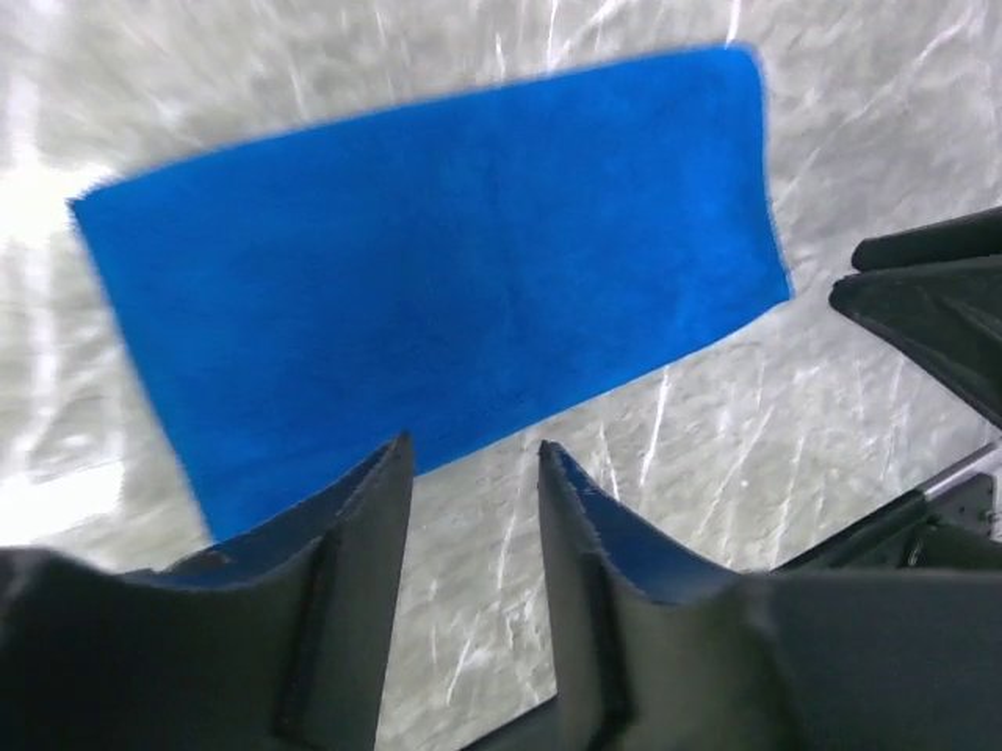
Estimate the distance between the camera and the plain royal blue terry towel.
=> 26.4 centimetres
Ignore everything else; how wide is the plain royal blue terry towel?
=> 15.0 centimetres
